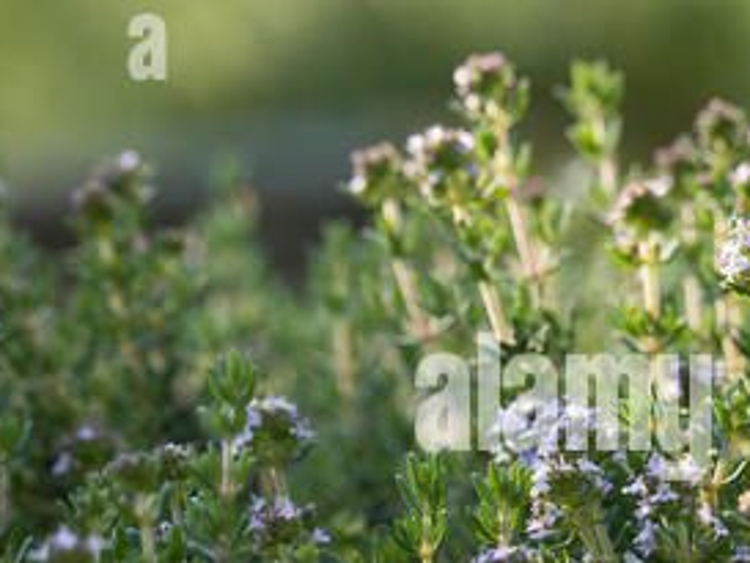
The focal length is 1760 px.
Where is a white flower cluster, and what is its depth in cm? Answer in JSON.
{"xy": [548, 429], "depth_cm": 30.1}
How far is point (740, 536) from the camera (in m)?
0.310
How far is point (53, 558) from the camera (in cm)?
27.6
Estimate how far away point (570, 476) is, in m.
0.293
